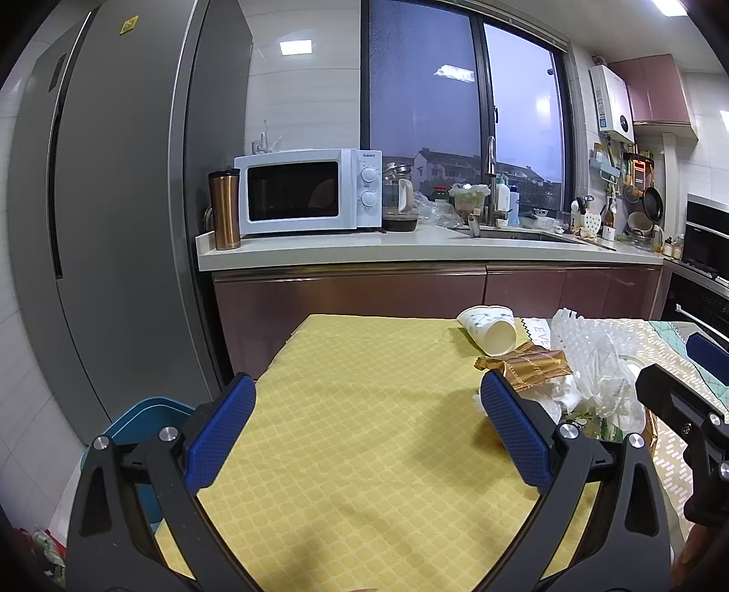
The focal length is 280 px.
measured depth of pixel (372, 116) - 114.7 cm
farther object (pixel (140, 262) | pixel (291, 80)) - pixel (291, 80)
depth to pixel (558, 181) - 148.3 cm
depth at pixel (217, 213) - 60.1 cm
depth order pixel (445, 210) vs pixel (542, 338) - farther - pixel (445, 210)
